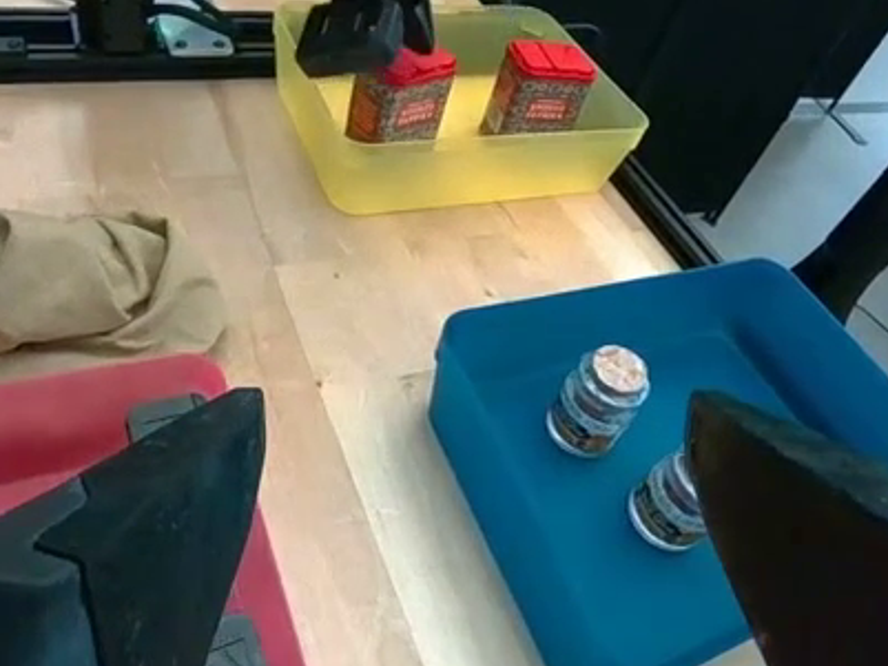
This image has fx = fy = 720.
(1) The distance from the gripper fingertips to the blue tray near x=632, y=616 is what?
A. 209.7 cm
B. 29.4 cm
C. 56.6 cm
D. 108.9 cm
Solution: B
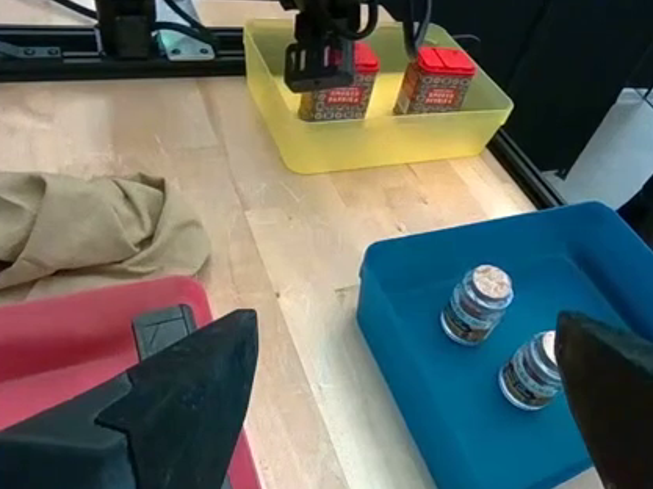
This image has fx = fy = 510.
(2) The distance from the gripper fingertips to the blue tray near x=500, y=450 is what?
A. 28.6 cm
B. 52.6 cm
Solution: A
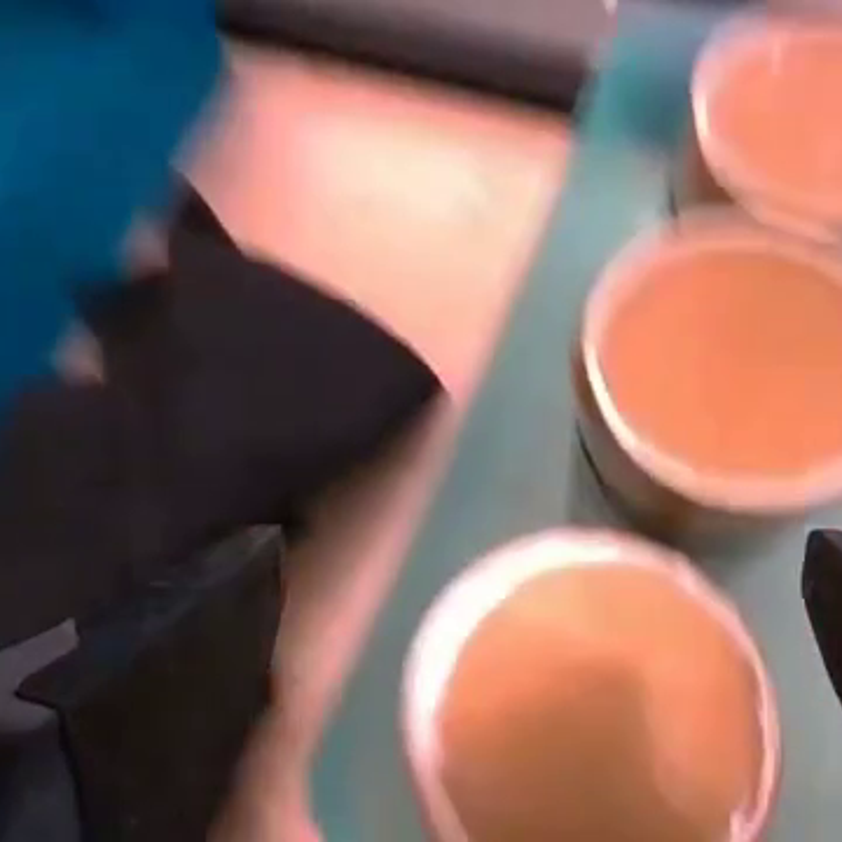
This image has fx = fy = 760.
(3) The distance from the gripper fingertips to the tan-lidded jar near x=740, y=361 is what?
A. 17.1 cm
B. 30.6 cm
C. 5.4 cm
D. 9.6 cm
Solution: C
